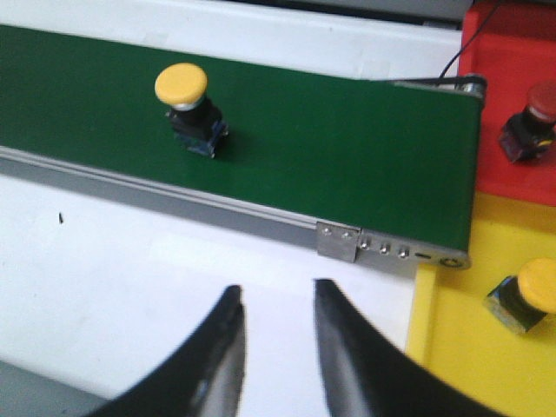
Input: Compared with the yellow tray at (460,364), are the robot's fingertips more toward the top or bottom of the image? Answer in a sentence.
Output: The robot's fingertips are nearer the top of the image than the yellow tray at (460,364).
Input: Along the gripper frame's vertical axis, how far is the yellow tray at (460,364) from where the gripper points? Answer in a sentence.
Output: The up/down move of the end effector in its own frame that lines it up with the yellow tray at (460,364) is 16.6 cm down.
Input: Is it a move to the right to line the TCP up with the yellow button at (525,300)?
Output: yep
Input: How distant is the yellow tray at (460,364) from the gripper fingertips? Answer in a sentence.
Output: The distance from the fingertips to the yellow tray at (460,364) is 27.5 cm.
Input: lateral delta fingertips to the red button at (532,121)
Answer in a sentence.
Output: Taken left-right from the claw, the red button at (532,121) is located 21.6 cm right.
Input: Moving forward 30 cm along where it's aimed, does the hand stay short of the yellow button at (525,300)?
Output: nope
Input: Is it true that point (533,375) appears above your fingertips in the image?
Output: Nope.
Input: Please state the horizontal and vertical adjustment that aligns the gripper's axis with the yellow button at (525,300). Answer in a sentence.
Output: To center the yellow button at (525,300) on the tool axis, the gripper moves 16.7 cm right and 9.8 cm down.
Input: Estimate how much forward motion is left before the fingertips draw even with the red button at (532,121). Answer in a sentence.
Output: The gripper's remaining advance to be level with the red button at (532,121) is 27.4 cm.
